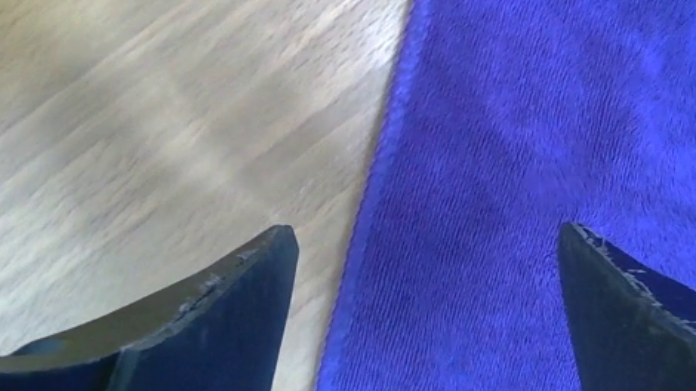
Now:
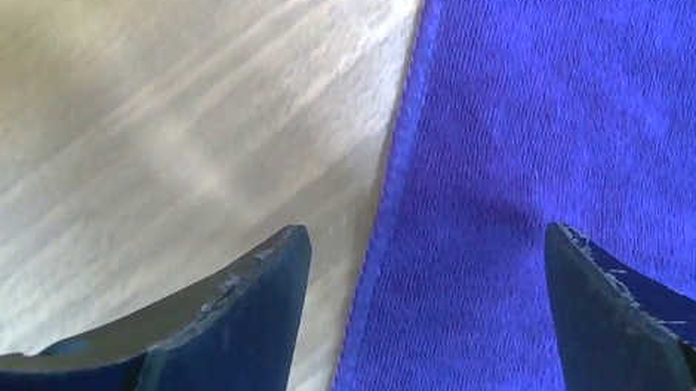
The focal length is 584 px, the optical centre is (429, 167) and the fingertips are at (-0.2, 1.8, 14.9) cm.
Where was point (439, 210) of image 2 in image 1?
[438, 138]
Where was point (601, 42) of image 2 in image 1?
out of view
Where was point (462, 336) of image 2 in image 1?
[456, 266]
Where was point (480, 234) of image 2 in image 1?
[476, 163]
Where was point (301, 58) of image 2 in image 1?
out of view
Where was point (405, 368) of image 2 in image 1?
[402, 292]
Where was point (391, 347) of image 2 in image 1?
[390, 271]
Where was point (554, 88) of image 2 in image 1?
[550, 25]
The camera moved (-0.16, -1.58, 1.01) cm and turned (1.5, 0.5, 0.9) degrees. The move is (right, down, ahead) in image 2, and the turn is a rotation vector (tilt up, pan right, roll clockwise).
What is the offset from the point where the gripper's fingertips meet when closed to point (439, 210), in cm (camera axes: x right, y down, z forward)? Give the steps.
Same point in image 1: (438, 138)
Lens distortion: small
Corrected for the turn = (438, 138) rotated by (-1.5, -0.5, -0.9) degrees = (433, 153)
Parallax in y = 153 - 210 = -57 px
Pixels from centre = 153 - 167 = -14 px
Depth = (focal length · move down - pixels from centre · move ahead) / parallax = (584 · (-1.58) - (-14) · 1.01) / (-57) = (-922.72 - (-14.14)) / (-57) = -908.58 / (-57) = 15.9 cm
Right of the camera = (x - centre x) · depth / focal length = (439 - 429) · 15.9 / 584 = 0.3 cm
Down from the camera = (y - centre y) · depth / focal length = (210 - 167) · 15.9 / 584 = 1.2 cm
From the fingertips = (right, down, depth) - fingertips = (0.3, 1.2, 15.9) - (-0.2, 1.8, 14.9) = (0.5, -0.6, 1.0) cm
Between the fingers? maybe
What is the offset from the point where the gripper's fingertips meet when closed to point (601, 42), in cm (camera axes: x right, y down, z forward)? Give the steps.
Same point in image 1: out of view, so can't triangulate
Depth ≈ 16.8 cm
Right of the camera = (x - centre x) · depth / focal length = (601 - 429) · 16.8 / 584 = 4.9 cm
Down from the camera = (y - centre y) · depth / focal length = (42 - 167) · 16.8 / 584 = -3.6 cm
From the fingertips = (right, down, depth) - fingertips = (4.9, -3.6, 16.8) - (-0.2, 1.8, 14.9) = (5.1, -5.4, 1.9) cm
Between the fingers? no
